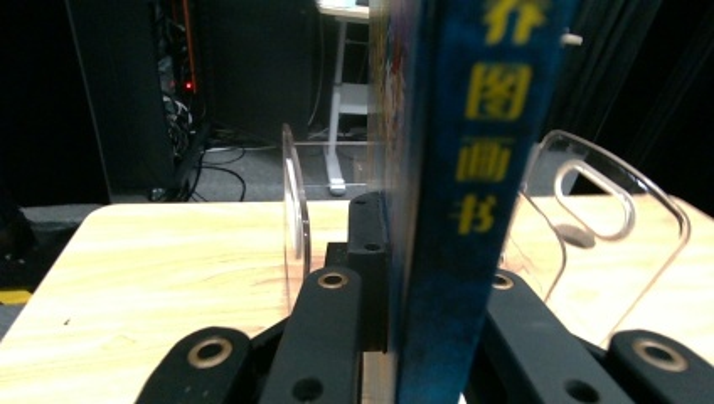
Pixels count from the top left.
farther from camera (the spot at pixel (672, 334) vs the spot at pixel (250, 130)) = spot at pixel (250, 130)
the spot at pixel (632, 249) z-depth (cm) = 26
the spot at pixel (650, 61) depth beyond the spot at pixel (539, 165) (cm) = 86
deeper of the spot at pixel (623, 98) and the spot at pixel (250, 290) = spot at pixel (623, 98)
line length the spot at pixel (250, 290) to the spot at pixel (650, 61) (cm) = 148
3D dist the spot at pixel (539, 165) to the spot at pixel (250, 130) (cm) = 165
